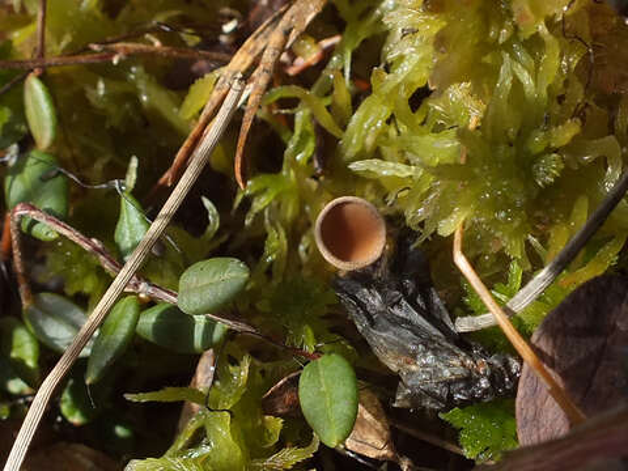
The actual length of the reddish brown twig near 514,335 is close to 2.0 cm.
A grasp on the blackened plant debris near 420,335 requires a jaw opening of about 0.8 cm.
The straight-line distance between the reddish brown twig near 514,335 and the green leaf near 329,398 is 1.8 cm.
